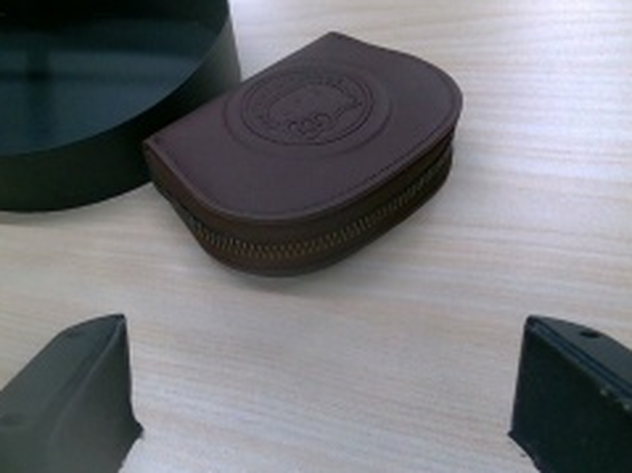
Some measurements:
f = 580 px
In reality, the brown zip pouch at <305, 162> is 10.8 centimeters wide.
